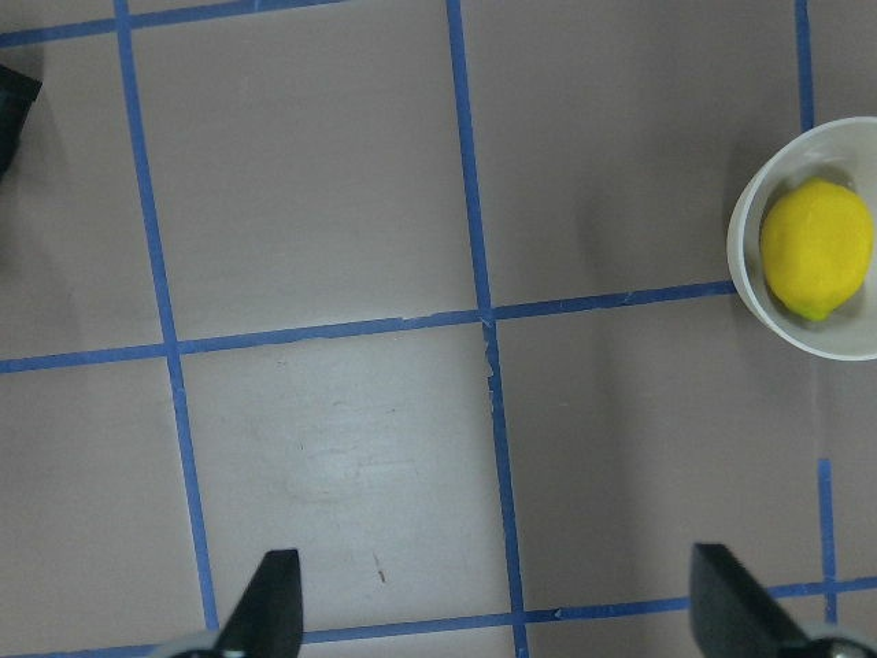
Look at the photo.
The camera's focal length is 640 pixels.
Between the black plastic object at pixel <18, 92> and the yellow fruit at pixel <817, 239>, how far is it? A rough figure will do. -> 56 cm
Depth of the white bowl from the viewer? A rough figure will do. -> 44 cm
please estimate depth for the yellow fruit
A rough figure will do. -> 41 cm
